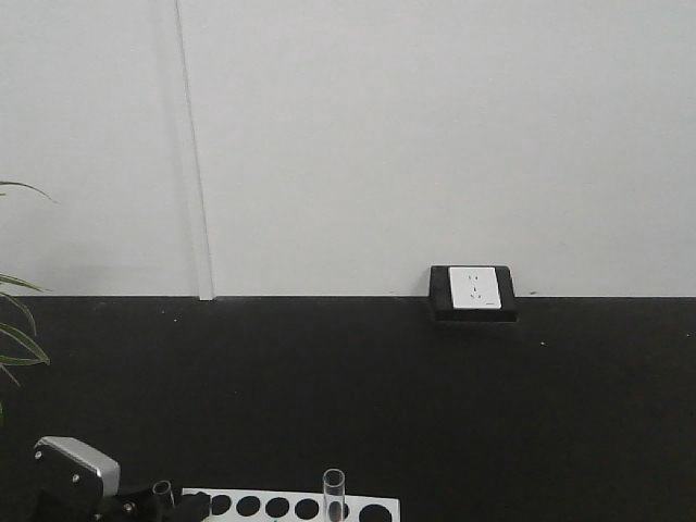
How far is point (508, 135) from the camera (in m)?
0.918
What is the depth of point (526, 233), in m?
0.994
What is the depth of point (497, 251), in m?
1.007
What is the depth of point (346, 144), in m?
0.928
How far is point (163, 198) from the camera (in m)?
0.975
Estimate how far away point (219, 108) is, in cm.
90.2
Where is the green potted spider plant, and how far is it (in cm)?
(13, 355), 86.9 cm
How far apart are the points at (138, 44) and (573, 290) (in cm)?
90.1
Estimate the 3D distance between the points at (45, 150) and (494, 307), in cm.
84.0
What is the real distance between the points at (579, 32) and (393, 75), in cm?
30.0
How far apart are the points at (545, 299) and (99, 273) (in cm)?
87.5
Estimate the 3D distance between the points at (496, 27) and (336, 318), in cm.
55.7
